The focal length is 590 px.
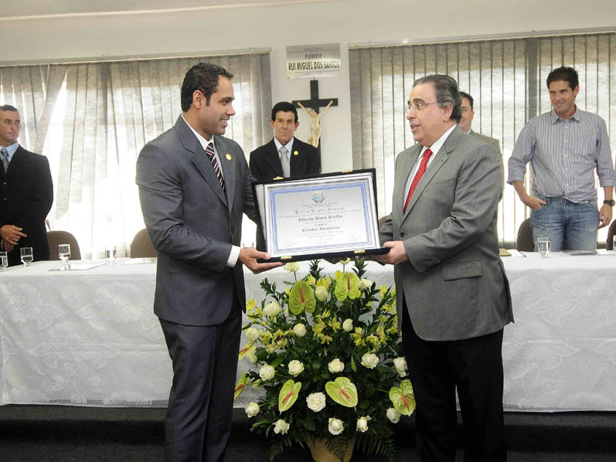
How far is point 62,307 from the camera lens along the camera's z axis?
2.96 m

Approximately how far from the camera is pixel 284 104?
167 inches

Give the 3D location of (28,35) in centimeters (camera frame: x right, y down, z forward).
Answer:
(-286, -200, 608)

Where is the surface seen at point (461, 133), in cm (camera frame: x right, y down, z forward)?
(53, -34, 205)

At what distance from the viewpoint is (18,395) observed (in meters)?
3.01

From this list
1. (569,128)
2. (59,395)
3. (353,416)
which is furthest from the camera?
(569,128)

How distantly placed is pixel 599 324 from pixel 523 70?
3.51m

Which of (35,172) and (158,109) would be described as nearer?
(35,172)

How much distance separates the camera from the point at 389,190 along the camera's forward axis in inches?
229

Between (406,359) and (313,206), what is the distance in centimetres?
67

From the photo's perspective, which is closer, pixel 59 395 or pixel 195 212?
pixel 195 212

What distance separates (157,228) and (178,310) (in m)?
0.29

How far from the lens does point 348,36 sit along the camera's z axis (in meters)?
5.69

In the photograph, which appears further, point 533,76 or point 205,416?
point 533,76

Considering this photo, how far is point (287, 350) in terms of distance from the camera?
251 centimetres

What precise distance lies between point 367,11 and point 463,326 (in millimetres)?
4426

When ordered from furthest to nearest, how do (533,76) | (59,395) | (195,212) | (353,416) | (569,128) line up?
1. (533,76)
2. (569,128)
3. (59,395)
4. (353,416)
5. (195,212)

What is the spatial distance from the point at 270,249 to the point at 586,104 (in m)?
4.42

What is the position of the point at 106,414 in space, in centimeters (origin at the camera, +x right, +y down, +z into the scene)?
(-99, 90, 290)

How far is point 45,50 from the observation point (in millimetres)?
6073

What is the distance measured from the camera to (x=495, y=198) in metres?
1.96

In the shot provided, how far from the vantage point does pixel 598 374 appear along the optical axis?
2628mm

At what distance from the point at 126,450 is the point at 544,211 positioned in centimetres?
274
